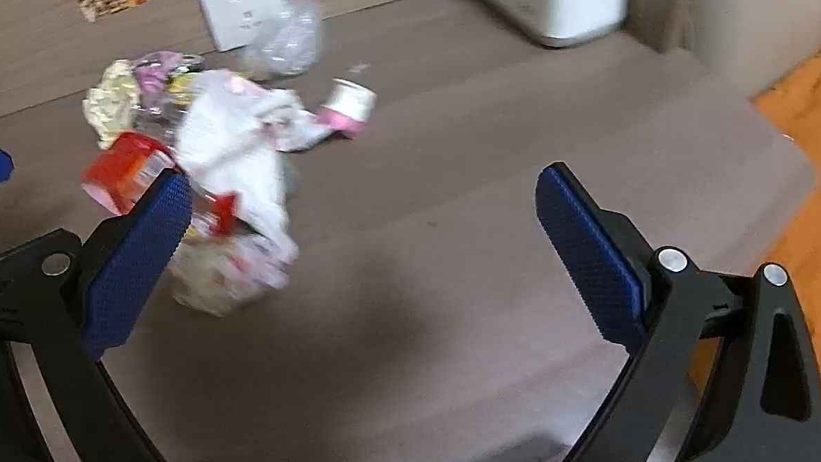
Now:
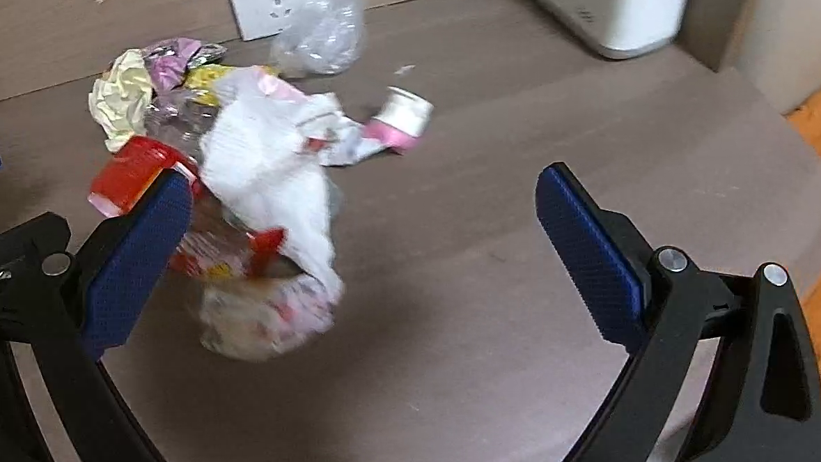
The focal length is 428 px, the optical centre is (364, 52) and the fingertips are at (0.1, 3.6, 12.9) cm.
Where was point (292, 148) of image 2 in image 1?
[252, 132]
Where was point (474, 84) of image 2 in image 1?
[421, 76]
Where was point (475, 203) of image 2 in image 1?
[416, 177]
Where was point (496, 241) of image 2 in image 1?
[433, 209]
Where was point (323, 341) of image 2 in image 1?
[278, 296]
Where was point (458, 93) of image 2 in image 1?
[406, 85]
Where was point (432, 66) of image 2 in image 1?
[385, 64]
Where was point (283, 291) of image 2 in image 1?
[239, 247]
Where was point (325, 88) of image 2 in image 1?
[286, 86]
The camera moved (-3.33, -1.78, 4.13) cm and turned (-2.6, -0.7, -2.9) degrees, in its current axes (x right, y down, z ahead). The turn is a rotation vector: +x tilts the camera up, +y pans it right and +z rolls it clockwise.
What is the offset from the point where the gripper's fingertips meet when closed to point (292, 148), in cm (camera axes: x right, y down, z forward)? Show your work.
Match in image 1: (252, 132)
Lens distortion: small
Corrected for the turn = (252, 132) rotated by (2.6, 0.7, 2.9) degrees = (255, 106)
Parallax in y = 106 - 148 = -42 px
Pixels from centre = 106 - 52 = 54 px
Depth = (focal length * move down - pixels from centre * move ahead) / parallax = (428 * (-1.78) - 54 * 4.13) / (-42) = (-761.84 - 223.02) / (-42) = -984.86 / (-42) = 23.4 cm
Right of the camera ~ -4.1 cm
Down from the camera ~ 5.4 cm
From the fingertips = (right, down, depth) - fingertips = (-4.1, 5.4, 23.4) - (0.1, 3.6, 12.9) = (-4.2, 1.8, 10.5) cm
Would the fingertips close on that exact spot? no
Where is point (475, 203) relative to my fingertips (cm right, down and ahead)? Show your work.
Match in image 1: (416, 177)
Lens distortion: too large to triangulate
Depth by eye ~ 24.4 cm
Right of the camera ~ 6.8 cm
Down from the camera ~ 9.2 cm
From the fingertips = (right, down, depth) - fingertips = (6.8, 9.2, 24.4) - (0.1, 3.6, 12.9) = (6.7, 5.6, 11.5) cm
Would the fingertips close on that exact spot? no
